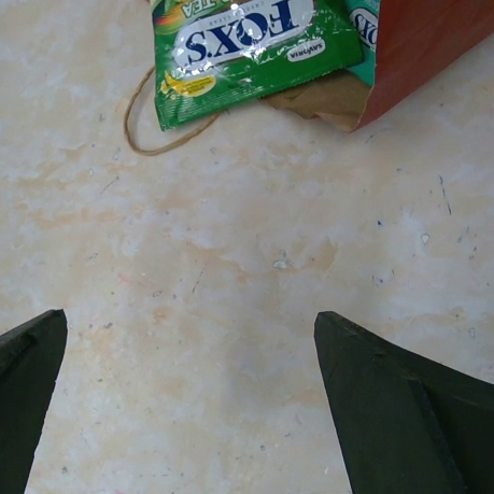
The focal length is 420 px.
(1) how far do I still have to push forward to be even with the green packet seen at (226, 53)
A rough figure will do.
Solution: 8 inches more.
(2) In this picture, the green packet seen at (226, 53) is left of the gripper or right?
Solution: Right!
